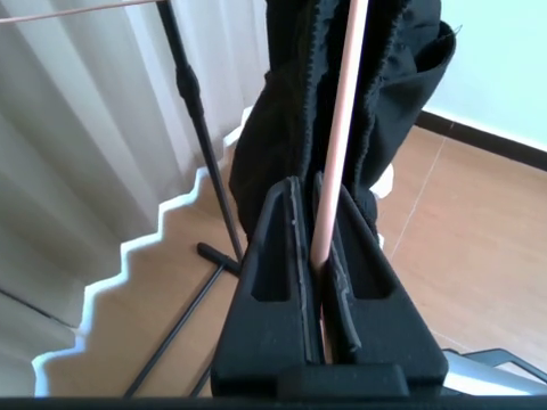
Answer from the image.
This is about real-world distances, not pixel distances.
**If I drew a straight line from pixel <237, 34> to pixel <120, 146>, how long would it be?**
~61.3 cm

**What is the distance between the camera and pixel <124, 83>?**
~104.6 cm

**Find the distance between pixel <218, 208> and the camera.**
~148.5 cm

